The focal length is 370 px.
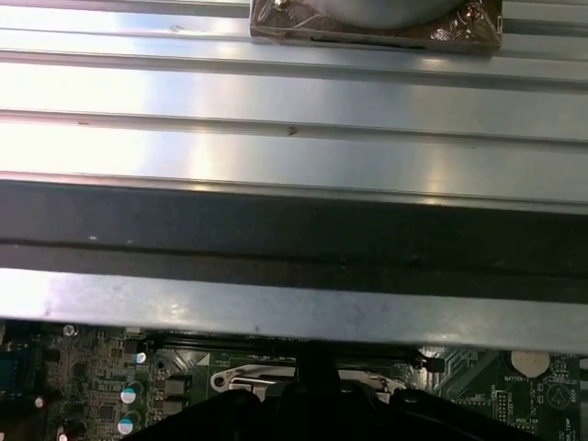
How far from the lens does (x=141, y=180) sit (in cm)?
22.9

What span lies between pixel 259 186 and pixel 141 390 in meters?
0.132

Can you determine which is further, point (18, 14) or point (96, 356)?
point (18, 14)

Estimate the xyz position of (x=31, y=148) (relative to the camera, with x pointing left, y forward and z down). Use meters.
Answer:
(0.165, 0.229, -0.049)

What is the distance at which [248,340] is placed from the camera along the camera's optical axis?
7.54 inches

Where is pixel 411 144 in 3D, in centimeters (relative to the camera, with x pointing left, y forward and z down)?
(-7.7, 23.4, -5.1)

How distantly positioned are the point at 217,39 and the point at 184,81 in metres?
0.035

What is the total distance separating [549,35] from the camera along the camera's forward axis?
0.239m

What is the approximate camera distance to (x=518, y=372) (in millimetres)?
188

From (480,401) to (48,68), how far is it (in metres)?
0.327

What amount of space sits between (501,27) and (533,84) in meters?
0.043

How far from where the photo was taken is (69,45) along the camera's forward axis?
9.34 inches

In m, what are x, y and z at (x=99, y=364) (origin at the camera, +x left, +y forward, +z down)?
(0.102, 0.191, 0.074)

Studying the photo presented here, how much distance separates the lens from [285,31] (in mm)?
228

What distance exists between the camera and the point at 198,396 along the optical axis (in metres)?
0.190

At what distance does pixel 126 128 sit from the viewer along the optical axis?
0.234 meters

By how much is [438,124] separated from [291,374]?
177 mm

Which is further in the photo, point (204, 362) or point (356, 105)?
point (356, 105)

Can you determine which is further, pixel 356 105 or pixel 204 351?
pixel 356 105

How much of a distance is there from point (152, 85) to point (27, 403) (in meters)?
0.194

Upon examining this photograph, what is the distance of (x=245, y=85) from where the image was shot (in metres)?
0.236
